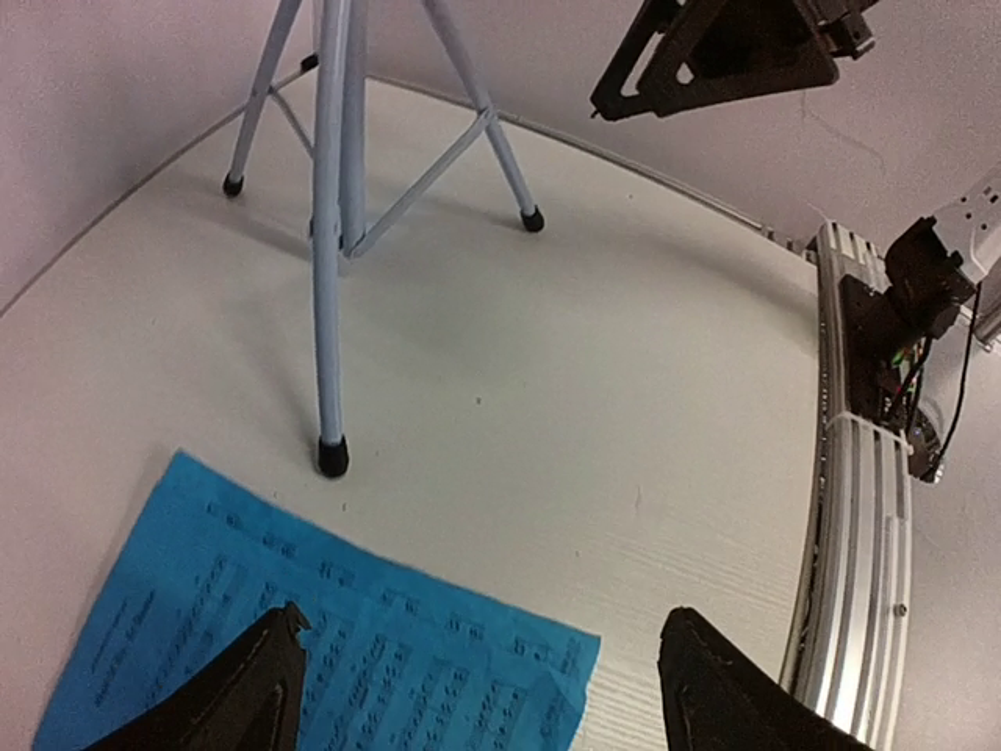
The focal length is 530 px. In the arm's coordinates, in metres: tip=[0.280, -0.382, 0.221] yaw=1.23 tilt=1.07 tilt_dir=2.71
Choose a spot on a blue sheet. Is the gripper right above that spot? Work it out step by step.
Blue sheet: pixel (423, 664)
Where the gripper would land: (419, 675)
Offset right in the picture ≈ 0.002 m
Offset up in the picture ≈ 0.007 m
Picture right, in the arm's axes = (cos(yaw), sin(yaw)) = (cos(1.23), sin(1.23)) = (0.334, 0.942)
Picture up, in the arm's axes = (-sin(yaw), cos(yaw)) = (-0.942, 0.334)
Move = offset right * picture right + offset up * picture up = 0.002 * (0.334, 0.942) + 0.007 * (-0.942, 0.334) = (-0.006, 0.004) m
Goal = tip + move = (0.280, -0.382) + (-0.006, 0.004) = (0.274, -0.378) m
Length of the move = sqrt((-0.006)^2 + 0.004^2) = 0.007 m
Lined up (within 0.02 m)? 0.007 < 0.02, so yes
